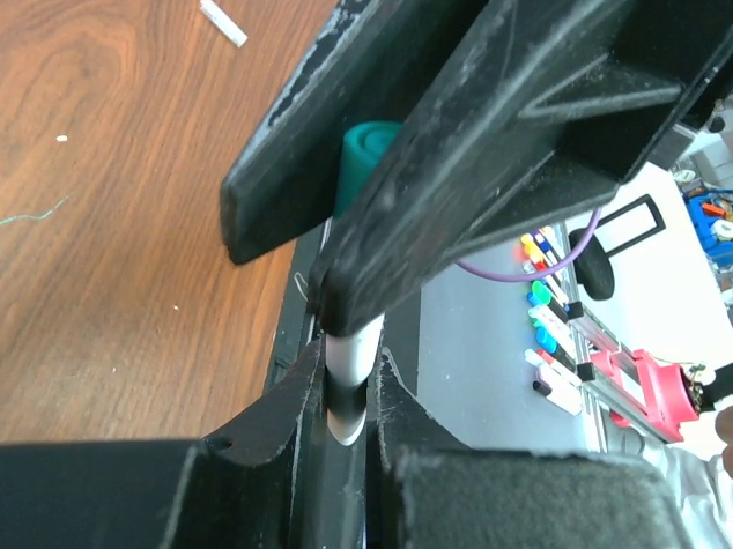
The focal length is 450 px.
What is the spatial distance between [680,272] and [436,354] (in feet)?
7.077

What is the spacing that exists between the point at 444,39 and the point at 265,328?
26.1 cm

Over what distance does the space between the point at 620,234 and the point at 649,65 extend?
224.1 centimetres

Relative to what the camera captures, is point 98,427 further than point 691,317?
No

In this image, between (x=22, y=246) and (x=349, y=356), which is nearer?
(x=349, y=356)

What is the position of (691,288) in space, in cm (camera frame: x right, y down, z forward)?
(149.4, 6.4, 202.0)

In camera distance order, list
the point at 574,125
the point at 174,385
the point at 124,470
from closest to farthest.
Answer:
1. the point at 124,470
2. the point at 574,125
3. the point at 174,385

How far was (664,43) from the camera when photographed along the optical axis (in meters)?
0.079

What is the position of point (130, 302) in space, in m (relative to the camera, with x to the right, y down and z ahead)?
(-0.129, 0.015, 0.247)

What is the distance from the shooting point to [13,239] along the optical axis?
0.217m

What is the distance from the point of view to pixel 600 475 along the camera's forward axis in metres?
0.034

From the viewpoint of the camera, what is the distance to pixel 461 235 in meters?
0.073

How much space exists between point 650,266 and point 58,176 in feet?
7.921

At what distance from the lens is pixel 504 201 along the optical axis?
8.2 cm

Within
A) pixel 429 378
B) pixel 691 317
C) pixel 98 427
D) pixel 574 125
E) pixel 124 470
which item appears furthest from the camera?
pixel 691 317

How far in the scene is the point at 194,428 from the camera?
0.819ft

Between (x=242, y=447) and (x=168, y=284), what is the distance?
0.222 metres

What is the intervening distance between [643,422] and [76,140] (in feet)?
3.166

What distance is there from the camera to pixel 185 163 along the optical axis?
30.4cm

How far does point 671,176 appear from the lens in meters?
2.422

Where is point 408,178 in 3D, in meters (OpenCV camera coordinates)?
(0.005, -0.011, 0.051)

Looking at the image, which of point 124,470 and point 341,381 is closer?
point 124,470

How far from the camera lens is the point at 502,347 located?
54.9cm
